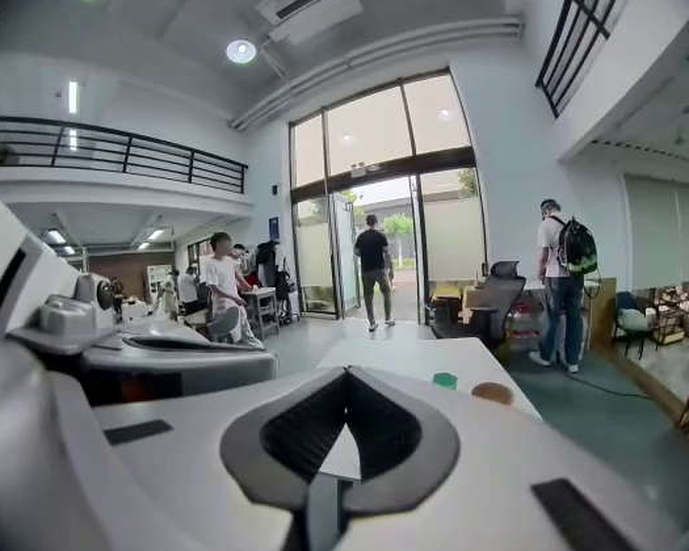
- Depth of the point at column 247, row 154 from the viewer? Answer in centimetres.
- 417.9 cm
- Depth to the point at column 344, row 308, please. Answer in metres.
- 3.795 m
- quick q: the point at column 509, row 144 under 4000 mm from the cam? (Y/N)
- Y
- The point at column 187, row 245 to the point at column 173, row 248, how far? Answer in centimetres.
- 61.2 cm
